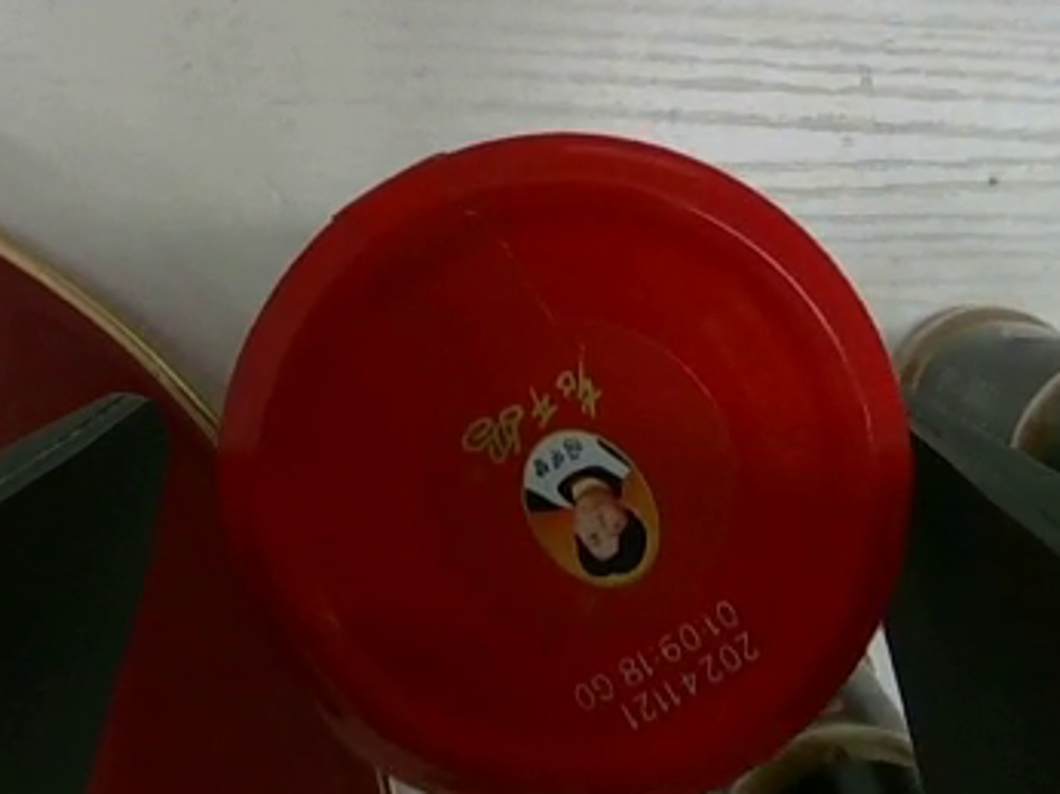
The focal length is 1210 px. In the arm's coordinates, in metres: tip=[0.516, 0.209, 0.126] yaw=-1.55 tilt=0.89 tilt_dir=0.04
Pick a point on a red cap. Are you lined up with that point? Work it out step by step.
Red cap: pixel (568, 442)
Spot straight below the gripper: (501, 418)
Gap right in the image ≈ 0.008 m
Gap up in the image ≈ 0.002 m
Image right, in the arm's axes = (cos(yaw), sin(yaw)) = (cos(-1.55), sin(-1.55)) = (0.021, -1.000)
Image up, in the arm's axes = (-sin(yaw), cos(yaw)) = (1.000, 0.021)
Move = gap right × image right + gap up × image up = 0.008 × (0.021, -1.000) + 0.002 × (1.000, 0.021) = (0.002, -0.008) m
Target = tip + move = (0.516, 0.209) + (0.002, -0.008) = (0.518, 0.201) m
Length of the move = √(0.002² + (-0.008)²) = 0.008 m
Lined up (within 0.02 m)? 0.008 < 0.02, so yes
